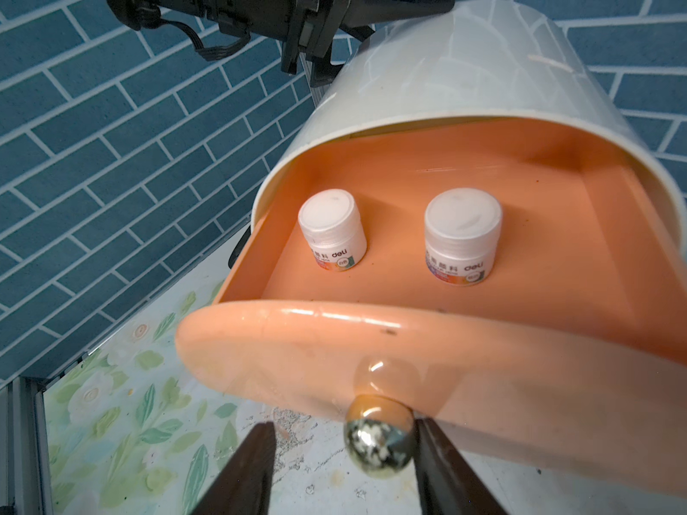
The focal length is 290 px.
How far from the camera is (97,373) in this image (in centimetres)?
41.5

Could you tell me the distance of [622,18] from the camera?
12.74 inches

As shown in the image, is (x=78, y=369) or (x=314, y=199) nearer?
(x=314, y=199)

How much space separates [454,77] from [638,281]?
0.10 m

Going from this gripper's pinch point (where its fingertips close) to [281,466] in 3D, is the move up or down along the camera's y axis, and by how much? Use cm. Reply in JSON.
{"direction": "down", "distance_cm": 14.1}

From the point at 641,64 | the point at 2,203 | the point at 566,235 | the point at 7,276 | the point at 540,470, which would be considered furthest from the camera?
the point at 7,276

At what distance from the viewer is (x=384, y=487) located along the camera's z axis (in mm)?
252

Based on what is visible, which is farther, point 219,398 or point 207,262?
point 207,262

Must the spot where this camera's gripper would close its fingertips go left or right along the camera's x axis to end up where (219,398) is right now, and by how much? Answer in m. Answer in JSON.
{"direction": "left", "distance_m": 0.150}

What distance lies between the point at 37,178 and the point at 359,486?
1.755ft

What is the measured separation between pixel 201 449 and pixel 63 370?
1.119ft

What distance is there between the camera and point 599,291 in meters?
0.12

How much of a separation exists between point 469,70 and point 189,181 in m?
0.52

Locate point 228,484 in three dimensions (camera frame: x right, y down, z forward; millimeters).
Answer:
(-27, 49, 64)

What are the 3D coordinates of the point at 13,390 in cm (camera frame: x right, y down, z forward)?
(-51.8, 19.4, 43.1)

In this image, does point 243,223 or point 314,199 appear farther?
point 243,223

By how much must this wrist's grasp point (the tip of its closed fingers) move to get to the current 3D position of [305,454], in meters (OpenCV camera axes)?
(-0.037, 0.131, 0.190)

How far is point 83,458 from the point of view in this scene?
1.105 ft

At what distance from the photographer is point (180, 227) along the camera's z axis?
1.807ft

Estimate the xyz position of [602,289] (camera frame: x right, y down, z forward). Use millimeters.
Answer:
(103, 12, 118)

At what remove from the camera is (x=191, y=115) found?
0.49 meters

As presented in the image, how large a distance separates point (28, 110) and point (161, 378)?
14.08 inches

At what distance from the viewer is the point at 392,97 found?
13.5 centimetres

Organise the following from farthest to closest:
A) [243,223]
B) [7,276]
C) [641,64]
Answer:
[243,223] → [7,276] → [641,64]

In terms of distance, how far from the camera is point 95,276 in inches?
18.67

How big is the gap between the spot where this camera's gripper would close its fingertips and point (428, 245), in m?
0.08

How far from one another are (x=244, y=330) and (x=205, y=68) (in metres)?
0.55
